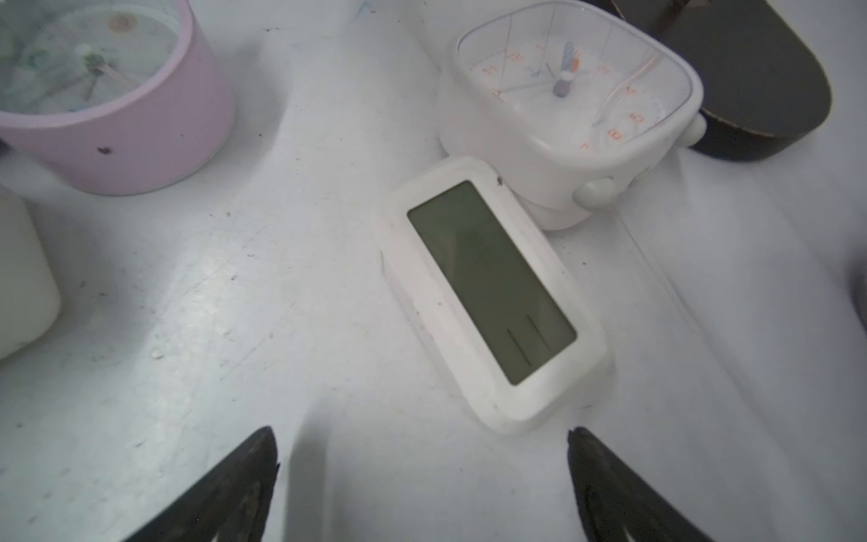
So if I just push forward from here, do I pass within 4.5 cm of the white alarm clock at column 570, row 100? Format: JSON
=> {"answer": false}
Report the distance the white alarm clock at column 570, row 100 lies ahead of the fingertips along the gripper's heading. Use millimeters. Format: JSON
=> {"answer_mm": 82}
